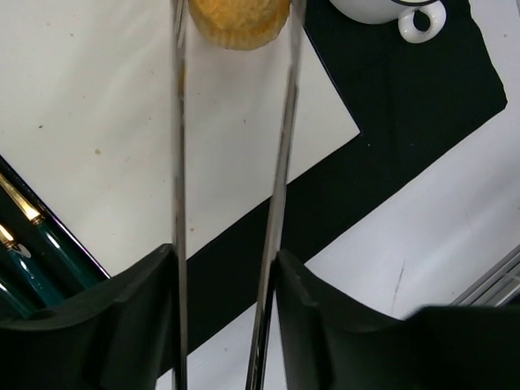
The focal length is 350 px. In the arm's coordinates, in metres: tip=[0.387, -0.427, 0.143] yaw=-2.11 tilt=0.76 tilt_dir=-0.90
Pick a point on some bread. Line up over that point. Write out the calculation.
Bread: pixel (234, 24)
Spot straight below the gripper: (183, 213)
Offset right in the picture: about 0.025 m
Offset up in the picture: about 0.115 m
Picture right, in the arm's axes = (cos(yaw), sin(yaw)) = (cos(-2.11), sin(-2.11)) = (-0.513, -0.858)
Picture up, in the arm's axes = (-sin(yaw), cos(yaw)) = (0.858, -0.513)
Move = offset right * picture right + offset up * picture up = 0.025 * (-0.513, -0.858) + 0.115 * (0.858, -0.513) = (0.086, -0.080) m
Target = tip + move = (0.387, -0.427) + (0.086, -0.080) = (0.473, -0.507) m
Length of the move = sqrt(0.086^2 + (-0.080)^2) = 0.117 m
Lined up before moving (within 0.02 m)? 0.117 >= 0.02, so no
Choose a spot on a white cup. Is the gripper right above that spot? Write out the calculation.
White cup: pixel (436, 12)
Spot straight below the gripper: (183, 213)
Offset right in the picture: about 0.166 m
Offset up in the picture: about 0.137 m
Picture right, in the arm's axes = (cos(yaw), sin(yaw)) = (cos(-2.11), sin(-2.11)) = (-0.513, -0.858)
Picture up, in the arm's axes = (-sin(yaw), cos(yaw)) = (0.858, -0.513)
Move = offset right * picture right + offset up * picture up = 0.166 * (-0.513, -0.858) + 0.137 * (0.858, -0.513) = (0.032, -0.213) m
Target = tip + move = (0.387, -0.427) + (0.032, -0.213) = (0.419, -0.640) m
Length of the move = sqrt(0.032^2 + (-0.213)^2) = 0.215 m
Lined up (within 0.02 m)? 0.215 >= 0.02, so no
